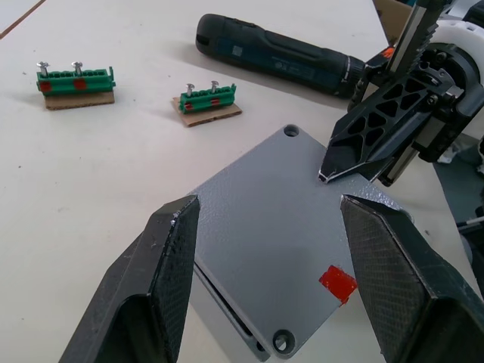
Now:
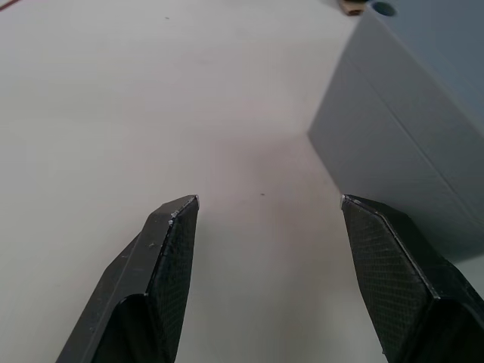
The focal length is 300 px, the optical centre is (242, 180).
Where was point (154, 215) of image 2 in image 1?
on the gripper
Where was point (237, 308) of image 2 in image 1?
out of view
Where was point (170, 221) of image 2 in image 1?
on the gripper
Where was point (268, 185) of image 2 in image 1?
hidden
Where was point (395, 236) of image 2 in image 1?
on the gripper
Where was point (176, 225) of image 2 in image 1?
on the gripper
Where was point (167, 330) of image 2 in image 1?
on the gripper
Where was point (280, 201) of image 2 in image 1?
hidden
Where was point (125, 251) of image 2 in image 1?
on the gripper
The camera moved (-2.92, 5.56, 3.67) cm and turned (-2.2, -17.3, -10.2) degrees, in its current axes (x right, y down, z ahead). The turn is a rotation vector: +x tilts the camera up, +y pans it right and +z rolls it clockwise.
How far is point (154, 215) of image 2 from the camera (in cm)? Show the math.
Same point in image 1: it moves with the camera, so can't triangulate
Depth ≈ 7.5 cm
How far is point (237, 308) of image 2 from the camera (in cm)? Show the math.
Same point in image 1: out of view, so can't triangulate
Depth ≈ 9.2 cm
